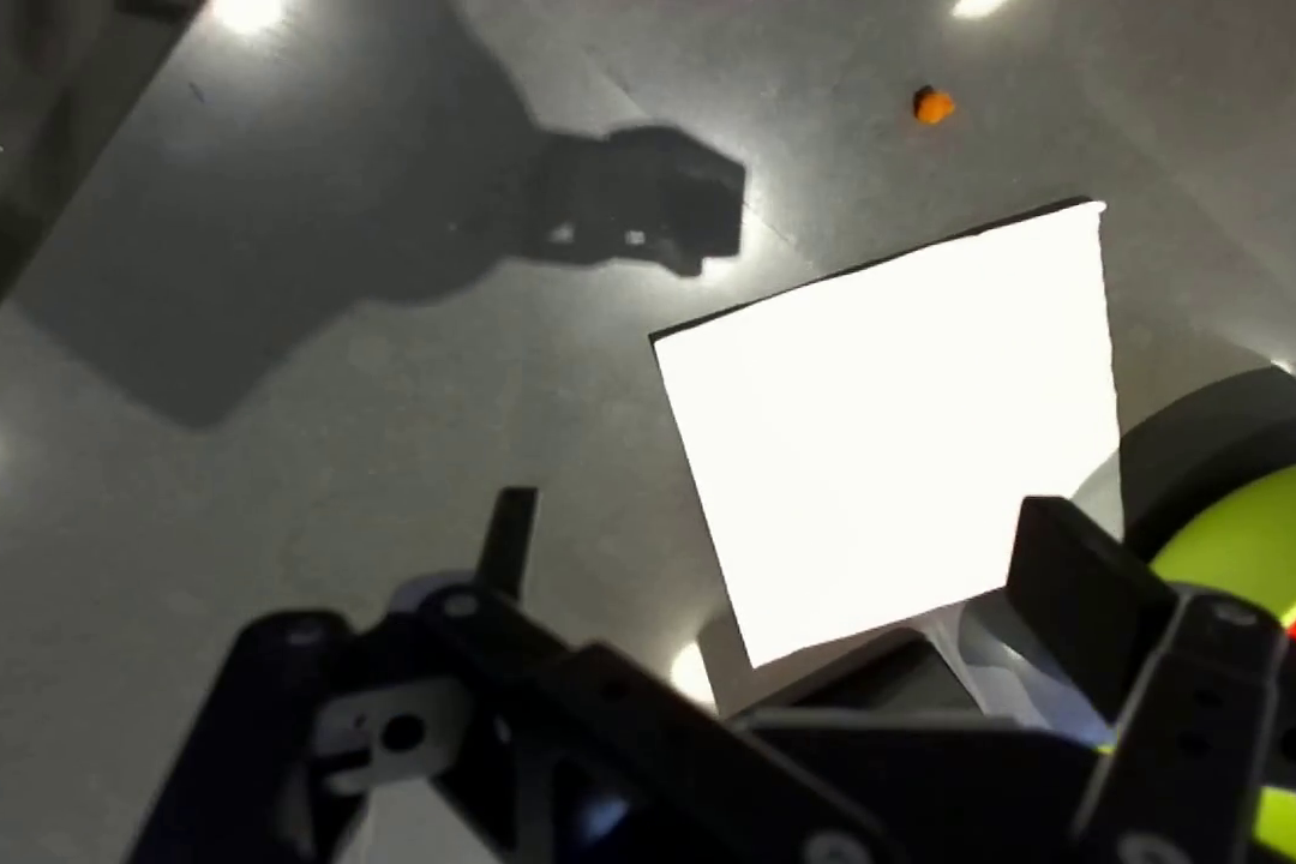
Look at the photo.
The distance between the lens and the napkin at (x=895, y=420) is 12.9 in.
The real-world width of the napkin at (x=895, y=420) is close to 6.3 in.
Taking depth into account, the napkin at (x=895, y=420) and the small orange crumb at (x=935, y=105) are 4.4 in apart.
